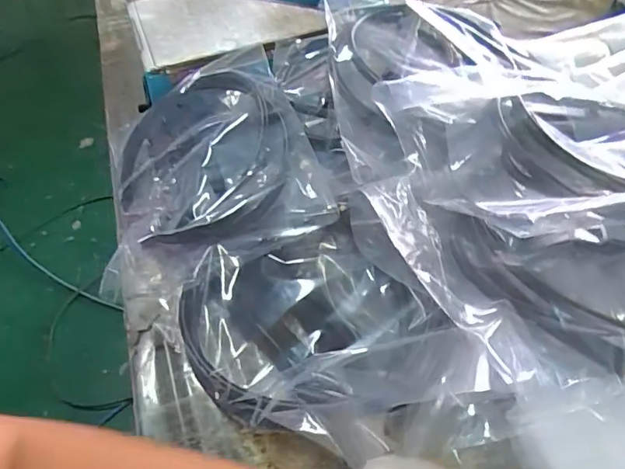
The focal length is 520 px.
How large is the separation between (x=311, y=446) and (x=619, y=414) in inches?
9.49

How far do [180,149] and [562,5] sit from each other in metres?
0.84

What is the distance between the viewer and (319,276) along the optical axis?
48.5 cm

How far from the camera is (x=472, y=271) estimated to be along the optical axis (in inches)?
16.77

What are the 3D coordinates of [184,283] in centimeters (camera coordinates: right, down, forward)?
(-12.9, 4.9, 52.4)

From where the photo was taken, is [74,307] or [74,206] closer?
[74,307]

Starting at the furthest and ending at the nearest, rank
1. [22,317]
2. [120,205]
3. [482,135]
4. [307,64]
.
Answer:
1. [22,317]
2. [307,64]
3. [120,205]
4. [482,135]

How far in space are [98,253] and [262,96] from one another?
1.26 metres

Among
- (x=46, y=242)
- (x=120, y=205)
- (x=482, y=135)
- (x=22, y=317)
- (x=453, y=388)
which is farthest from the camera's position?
(x=46, y=242)

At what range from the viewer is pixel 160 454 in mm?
329

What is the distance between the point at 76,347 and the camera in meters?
1.55

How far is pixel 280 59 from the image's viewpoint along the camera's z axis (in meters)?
0.71

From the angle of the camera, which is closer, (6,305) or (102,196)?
(6,305)

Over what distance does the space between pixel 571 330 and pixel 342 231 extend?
0.23m

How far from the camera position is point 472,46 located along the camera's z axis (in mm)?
655

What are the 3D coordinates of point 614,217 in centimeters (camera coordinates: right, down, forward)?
(26.2, -1.4, 45.0)

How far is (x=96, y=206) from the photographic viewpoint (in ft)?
6.32

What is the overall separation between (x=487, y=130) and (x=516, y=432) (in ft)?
0.97

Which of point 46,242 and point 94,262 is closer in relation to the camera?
point 94,262

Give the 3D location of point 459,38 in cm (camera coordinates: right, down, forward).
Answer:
(18.4, -24.7, 65.2)

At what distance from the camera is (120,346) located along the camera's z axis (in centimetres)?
154.3

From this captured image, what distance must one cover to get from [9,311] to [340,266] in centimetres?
150.3

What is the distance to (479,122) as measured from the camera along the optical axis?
0.53m
